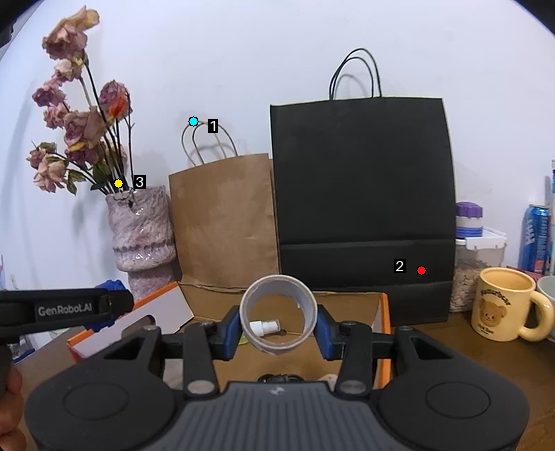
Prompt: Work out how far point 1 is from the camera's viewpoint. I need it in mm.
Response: 453

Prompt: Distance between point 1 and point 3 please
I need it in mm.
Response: 196

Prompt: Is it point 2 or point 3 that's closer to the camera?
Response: point 2

